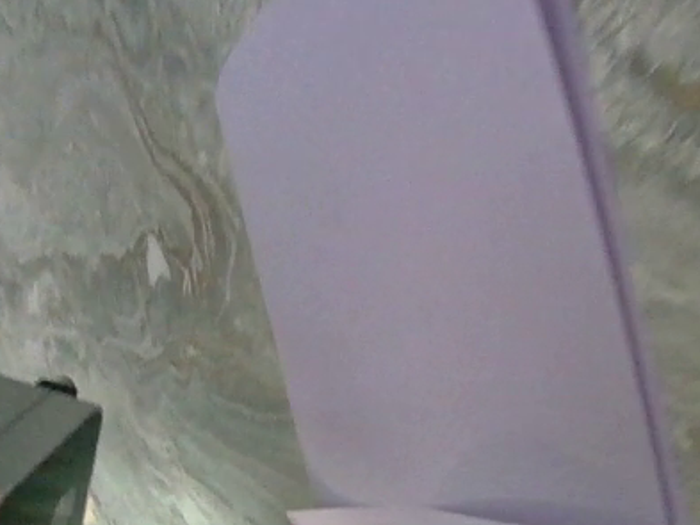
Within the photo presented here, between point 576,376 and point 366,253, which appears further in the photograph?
point 366,253

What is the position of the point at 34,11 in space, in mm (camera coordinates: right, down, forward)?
(-147, -117, 341)

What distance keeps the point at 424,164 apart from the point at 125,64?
0.160m

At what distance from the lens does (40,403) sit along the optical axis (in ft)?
0.433

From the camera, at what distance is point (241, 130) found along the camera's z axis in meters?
0.183

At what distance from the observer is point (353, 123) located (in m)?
0.143

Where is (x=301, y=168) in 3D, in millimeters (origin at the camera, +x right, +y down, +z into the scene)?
(-11, -21, 161)

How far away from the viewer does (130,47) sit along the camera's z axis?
0.790 ft

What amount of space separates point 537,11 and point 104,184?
0.725 ft

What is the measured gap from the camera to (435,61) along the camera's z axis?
122 mm

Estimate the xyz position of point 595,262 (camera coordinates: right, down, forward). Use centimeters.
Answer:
(3.5, 0.0, 9.8)

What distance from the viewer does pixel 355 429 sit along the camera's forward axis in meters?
0.154

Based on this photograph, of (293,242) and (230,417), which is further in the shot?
(230,417)

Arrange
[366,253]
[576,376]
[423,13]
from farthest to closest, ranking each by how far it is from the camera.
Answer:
1. [366,253]
2. [423,13]
3. [576,376]

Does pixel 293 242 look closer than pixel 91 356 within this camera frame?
Yes

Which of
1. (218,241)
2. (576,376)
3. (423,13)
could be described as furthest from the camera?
(218,241)

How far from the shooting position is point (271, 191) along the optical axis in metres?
0.173

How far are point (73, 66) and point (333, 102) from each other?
19.3 cm

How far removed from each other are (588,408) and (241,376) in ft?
0.395

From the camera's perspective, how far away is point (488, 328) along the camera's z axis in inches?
4.60

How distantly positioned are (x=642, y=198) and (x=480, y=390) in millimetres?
45

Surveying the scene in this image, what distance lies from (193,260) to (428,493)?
0.115 metres

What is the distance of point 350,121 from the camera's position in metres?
0.144
